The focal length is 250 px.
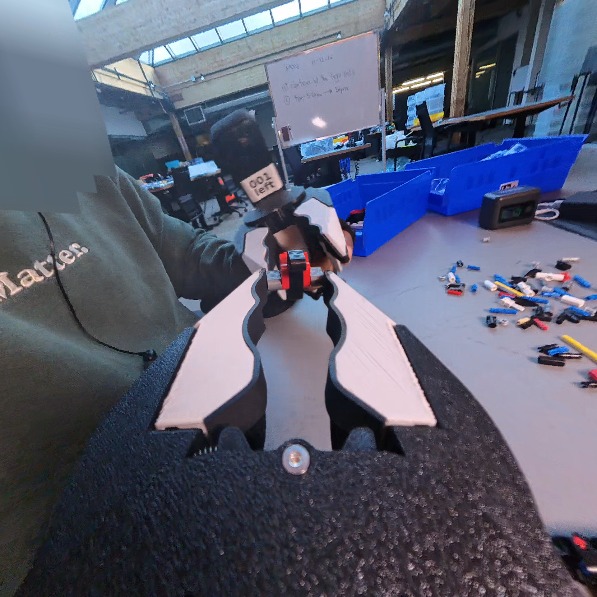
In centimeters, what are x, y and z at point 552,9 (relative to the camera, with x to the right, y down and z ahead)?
(396.6, -451.5, 391.2)

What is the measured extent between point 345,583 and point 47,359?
222 millimetres

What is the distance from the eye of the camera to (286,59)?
77.81 inches

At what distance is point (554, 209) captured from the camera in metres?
0.463

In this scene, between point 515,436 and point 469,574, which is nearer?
point 469,574

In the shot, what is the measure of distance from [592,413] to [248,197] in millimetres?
344

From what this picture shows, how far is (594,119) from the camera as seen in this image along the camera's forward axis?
3714 mm

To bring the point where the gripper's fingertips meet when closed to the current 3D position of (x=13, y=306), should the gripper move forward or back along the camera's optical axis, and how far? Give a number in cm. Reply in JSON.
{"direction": "forward", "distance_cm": 1.9}

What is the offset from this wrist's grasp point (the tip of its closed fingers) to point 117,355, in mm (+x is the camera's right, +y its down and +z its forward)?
(-161, 65, 70)

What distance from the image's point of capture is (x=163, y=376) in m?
0.074

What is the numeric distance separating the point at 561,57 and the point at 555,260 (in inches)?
247.34

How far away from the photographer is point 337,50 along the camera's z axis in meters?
1.953

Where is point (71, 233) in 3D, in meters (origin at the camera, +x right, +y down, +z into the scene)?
(-0.204, -0.059, 0.226)

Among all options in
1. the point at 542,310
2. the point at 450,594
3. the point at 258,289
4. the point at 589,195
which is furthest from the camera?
the point at 589,195

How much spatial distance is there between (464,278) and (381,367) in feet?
1.151

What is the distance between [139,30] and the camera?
12.602ft

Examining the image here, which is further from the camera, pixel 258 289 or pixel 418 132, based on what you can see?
pixel 418 132

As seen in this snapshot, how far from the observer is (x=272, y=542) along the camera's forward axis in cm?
4.1

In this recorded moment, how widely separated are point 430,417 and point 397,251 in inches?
17.82

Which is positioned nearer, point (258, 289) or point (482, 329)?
point (258, 289)

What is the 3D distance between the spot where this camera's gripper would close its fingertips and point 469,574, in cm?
13.0

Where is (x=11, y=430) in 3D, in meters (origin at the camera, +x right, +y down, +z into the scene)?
(-0.171, 0.079, 0.149)

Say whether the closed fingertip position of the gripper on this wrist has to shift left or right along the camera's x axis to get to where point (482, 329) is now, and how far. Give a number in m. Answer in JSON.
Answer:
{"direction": "right", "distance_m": 0.198}

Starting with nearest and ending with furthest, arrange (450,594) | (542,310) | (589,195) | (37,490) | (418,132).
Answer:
(450,594)
(37,490)
(542,310)
(589,195)
(418,132)

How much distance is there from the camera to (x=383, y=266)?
438 millimetres

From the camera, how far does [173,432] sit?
0.198ft

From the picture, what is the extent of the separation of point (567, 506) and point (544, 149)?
660 millimetres
